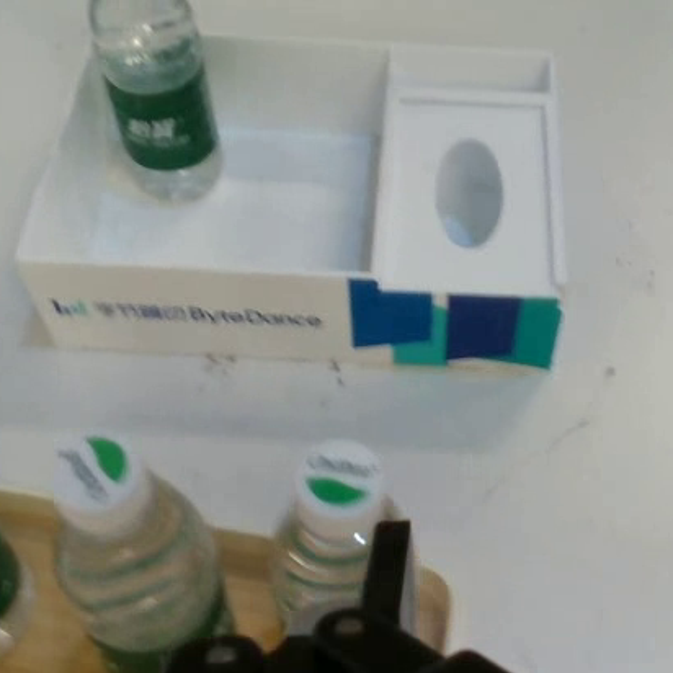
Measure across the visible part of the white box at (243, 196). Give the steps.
True size ≈ 29.7 cm
Endpoints: (38, 187), (560, 212)
Size in pixels = √((560 − 38)² + (212 − 187)²) = 523 px
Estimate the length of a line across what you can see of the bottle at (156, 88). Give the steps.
True size ≈ 5.6 cm
Endpoints: (110, 97), (205, 80)
Size in pixels = √((205 − 110)² + (97 − 80)²) = 97 px
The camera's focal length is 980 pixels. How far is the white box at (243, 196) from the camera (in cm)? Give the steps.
Depth = focal length × true size ÷ size in pixels = 980 × 29.7 ÷ 523 = 55.7 cm
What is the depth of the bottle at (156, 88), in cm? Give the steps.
Depth = focal length × true size ÷ size in pixels = 980 × 5.6 ÷ 97 = 56.6 cm
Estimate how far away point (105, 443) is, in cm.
34.2
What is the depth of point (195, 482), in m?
0.550
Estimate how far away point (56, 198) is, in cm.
57.8
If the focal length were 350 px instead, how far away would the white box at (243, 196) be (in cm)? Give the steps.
Depth = focal length × true size ÷ size in pixels = 350 × 29.7 ÷ 523 = 19.9 cm
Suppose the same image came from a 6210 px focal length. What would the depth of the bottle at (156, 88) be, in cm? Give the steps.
Depth = focal length × true size ÷ size in pixels = 6210 × 5.6 ÷ 97 = 358.5 cm
